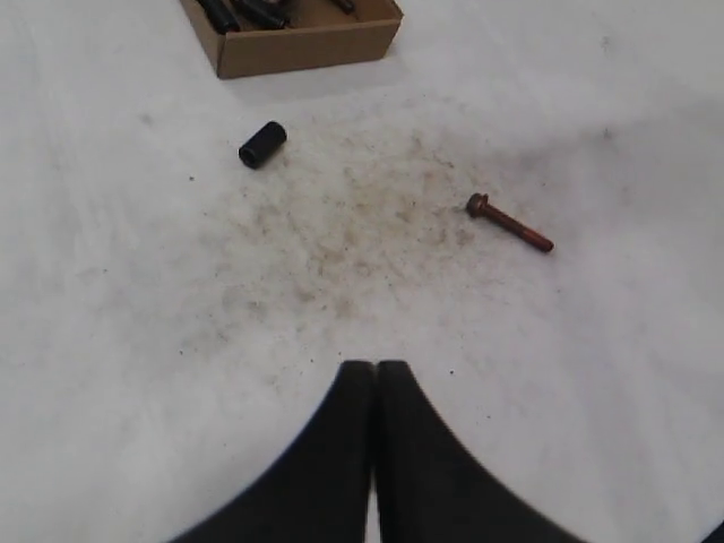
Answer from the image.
Along the viewing direction, how far away is the bolt at 510,222?
Options: 119.2 cm | 60.2 cm | 84.7 cm | 42.8 cm
Answer: 42.8 cm
Check whether point 339,304 lies at a greater depth than point 531,189.
Options: Yes | No
Answer: No
i need the depth for the sleeve at 260,145
Options: 24.2 cm | 38.4 cm
Answer: 38.4 cm
Report the depth value at point 571,197.
Options: 47.8 cm | 21.9 cm | 10.0 cm | 104.3 cm
Answer: 47.8 cm
For the log: distance between the sleeve at 260,145 and the bolt at 510,222?
Options: 19.5 cm | 92.6 cm | 42.5 cm | 201.5 cm
Answer: 19.5 cm
